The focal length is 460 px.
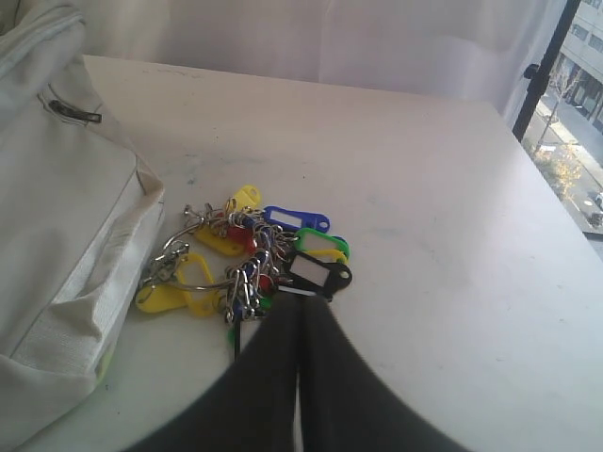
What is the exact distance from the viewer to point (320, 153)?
53.0 cm

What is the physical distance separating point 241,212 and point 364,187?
14.8cm

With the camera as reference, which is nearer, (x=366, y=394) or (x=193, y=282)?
(x=366, y=394)

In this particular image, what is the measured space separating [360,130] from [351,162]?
0.281 ft

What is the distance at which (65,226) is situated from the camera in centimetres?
30.1

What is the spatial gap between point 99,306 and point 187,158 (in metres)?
0.246

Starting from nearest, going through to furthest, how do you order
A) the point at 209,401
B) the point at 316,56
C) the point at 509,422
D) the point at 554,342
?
1. the point at 209,401
2. the point at 509,422
3. the point at 554,342
4. the point at 316,56

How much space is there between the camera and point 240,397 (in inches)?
2.85

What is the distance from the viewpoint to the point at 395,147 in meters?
0.558

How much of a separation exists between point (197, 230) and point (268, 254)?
3.16 inches

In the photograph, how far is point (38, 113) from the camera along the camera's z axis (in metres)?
0.359

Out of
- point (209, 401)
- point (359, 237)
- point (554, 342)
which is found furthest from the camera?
point (359, 237)

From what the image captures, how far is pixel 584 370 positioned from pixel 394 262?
5.84 inches

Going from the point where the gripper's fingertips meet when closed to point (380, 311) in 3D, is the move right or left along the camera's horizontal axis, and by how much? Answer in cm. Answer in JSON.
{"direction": "right", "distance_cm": 5.9}

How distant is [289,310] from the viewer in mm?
105

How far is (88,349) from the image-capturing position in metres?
0.265

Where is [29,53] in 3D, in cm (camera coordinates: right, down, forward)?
(-14.3, -8.1, 24.8)

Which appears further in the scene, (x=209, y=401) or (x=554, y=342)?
(x=554, y=342)

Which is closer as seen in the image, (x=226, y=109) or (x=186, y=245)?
(x=186, y=245)

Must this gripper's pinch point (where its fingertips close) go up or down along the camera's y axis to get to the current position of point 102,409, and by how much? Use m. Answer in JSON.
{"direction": "down", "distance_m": 0.082}

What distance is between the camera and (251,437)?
6.1cm

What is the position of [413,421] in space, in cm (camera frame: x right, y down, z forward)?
(1.6, 3.1, 6.8)

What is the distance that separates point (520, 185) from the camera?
509 mm

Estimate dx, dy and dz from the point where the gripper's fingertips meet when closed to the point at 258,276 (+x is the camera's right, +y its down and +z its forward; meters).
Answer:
(-0.029, 0.018, 0.211)

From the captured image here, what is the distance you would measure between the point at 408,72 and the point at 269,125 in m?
0.310

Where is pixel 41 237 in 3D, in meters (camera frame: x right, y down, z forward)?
(-0.157, 0.019, 0.286)

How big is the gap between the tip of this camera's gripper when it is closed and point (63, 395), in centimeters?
19.4
